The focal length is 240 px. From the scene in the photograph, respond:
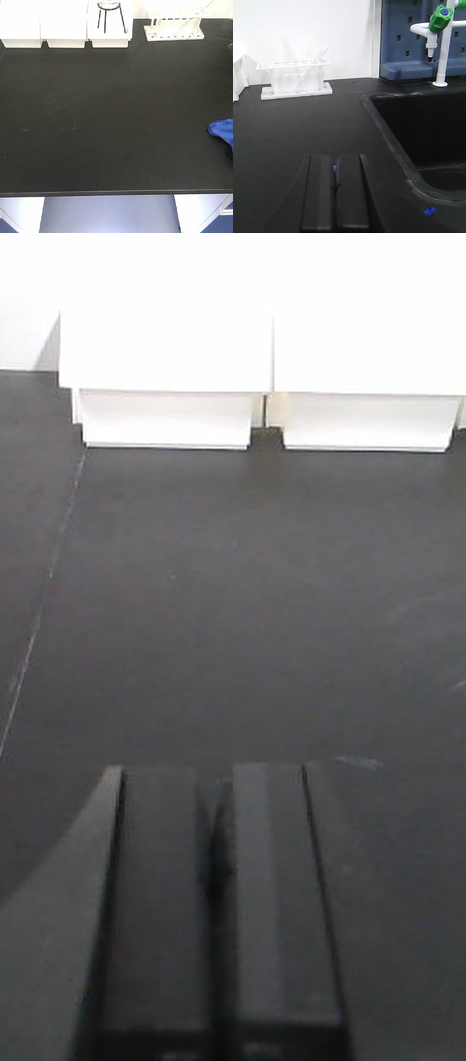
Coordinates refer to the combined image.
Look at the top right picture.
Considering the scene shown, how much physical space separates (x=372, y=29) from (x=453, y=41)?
0.29 metres

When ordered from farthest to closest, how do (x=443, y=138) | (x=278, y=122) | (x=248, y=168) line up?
(x=443, y=138)
(x=278, y=122)
(x=248, y=168)

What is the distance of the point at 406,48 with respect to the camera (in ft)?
2.81

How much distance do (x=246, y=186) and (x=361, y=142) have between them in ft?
0.73

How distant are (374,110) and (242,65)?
46.5 cm

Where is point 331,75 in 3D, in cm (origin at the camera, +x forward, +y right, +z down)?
(87.7, -6.7, -15.1)

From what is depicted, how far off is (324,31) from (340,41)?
65 millimetres

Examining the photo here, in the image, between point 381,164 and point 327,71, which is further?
point 327,71

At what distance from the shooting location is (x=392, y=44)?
84.5 centimetres

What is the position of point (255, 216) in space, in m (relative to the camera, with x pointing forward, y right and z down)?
(0.321, -0.124, 0.133)

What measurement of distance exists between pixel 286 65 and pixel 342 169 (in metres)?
0.64

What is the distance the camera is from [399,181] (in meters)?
0.38

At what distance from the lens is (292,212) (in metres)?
0.08

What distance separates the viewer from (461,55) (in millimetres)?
899

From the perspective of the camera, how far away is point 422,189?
0.37 meters

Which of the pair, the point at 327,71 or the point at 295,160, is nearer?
the point at 295,160

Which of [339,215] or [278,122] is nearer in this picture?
[339,215]

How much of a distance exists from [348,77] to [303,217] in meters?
0.83

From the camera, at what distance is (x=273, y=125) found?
0.56 meters

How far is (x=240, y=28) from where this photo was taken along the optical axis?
2.495ft

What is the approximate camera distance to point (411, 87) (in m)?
0.78

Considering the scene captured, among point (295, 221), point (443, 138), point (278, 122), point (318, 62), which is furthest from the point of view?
point (443, 138)

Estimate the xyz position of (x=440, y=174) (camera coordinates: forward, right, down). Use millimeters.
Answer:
(806, 289, 187)
